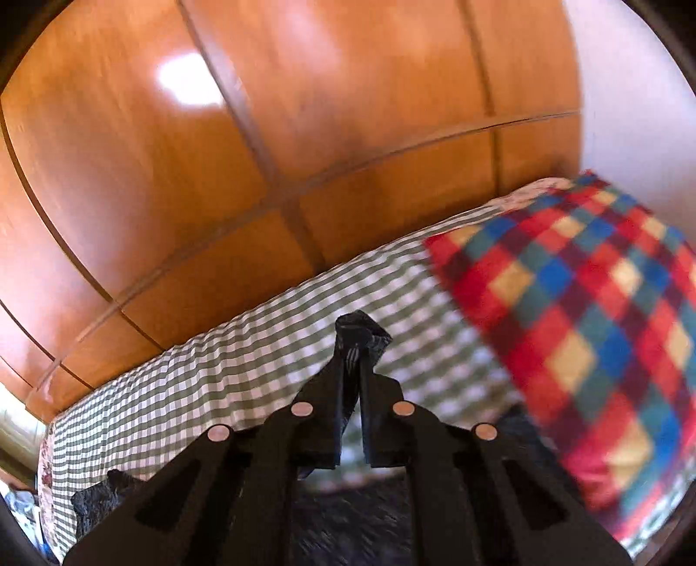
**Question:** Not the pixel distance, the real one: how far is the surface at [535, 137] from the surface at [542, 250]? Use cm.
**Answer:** 28.2 centimeters.

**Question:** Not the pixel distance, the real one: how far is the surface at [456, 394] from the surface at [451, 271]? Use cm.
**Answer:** 14.2 centimeters.

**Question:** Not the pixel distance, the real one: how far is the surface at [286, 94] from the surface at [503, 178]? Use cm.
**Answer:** 37.5 centimeters.

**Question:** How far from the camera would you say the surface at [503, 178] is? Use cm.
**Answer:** 37.8 centimeters.

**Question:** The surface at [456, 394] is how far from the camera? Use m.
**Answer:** 0.219 meters.

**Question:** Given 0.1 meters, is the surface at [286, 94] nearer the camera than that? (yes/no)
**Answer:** No.

